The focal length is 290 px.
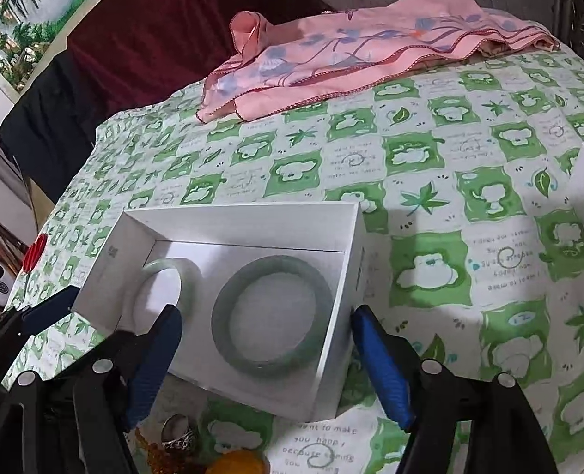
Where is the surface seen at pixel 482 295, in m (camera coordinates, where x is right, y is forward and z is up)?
(0.097, 0.117, -0.029)

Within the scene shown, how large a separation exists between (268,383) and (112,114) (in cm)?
71.1

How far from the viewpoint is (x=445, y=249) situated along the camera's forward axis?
0.14 meters

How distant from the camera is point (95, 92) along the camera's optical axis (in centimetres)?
50.2

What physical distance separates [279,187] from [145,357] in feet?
0.54

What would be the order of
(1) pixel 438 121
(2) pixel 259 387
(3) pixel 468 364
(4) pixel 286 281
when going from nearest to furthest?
(3) pixel 468 364 → (2) pixel 259 387 → (4) pixel 286 281 → (1) pixel 438 121

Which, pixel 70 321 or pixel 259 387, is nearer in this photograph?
pixel 259 387

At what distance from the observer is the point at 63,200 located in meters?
0.43

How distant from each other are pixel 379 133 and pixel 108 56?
59.2cm

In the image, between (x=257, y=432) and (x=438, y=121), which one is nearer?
(x=257, y=432)

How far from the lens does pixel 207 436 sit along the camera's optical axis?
0.401 ft

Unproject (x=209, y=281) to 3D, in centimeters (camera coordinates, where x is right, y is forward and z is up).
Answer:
(-5.5, 18.2, -3.0)

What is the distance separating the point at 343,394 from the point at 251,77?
1.226ft

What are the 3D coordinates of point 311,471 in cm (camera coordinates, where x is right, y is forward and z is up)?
(1.2, 9.7, -10.8)

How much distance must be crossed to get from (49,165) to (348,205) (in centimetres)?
105.2

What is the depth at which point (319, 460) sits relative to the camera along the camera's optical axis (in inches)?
3.94

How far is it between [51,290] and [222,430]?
309mm

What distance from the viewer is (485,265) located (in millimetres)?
125

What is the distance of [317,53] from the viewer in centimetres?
30.8

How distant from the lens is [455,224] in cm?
14.5

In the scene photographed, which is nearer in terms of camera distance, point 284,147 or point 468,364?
point 468,364

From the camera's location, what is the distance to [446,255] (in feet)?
0.45

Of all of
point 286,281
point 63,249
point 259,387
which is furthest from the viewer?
point 63,249
